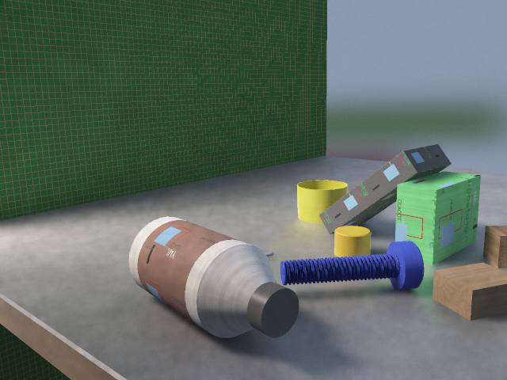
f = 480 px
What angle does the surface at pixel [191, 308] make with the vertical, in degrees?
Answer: 10°
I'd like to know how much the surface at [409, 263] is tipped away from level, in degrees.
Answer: 65°
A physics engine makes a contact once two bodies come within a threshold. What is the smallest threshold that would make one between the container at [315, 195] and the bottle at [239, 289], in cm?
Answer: 21.0 centimeters
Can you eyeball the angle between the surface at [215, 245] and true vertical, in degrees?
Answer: 76°
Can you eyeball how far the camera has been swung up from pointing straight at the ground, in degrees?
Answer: 78°
